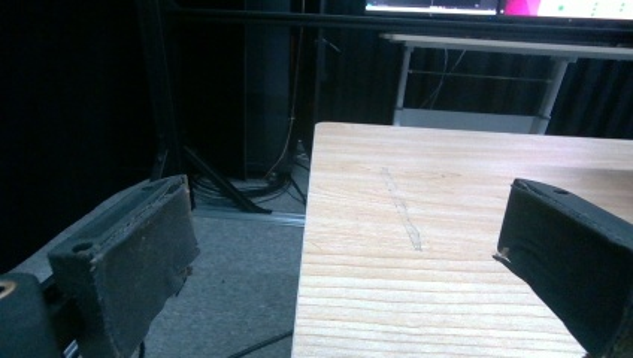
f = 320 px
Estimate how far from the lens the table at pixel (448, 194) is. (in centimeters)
33.9 cm
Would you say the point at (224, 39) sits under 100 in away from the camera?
yes
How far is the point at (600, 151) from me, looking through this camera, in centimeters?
47.9 cm
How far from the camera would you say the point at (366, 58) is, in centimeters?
145.7 cm
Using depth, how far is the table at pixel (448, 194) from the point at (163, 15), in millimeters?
911 mm
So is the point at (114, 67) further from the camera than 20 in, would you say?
yes
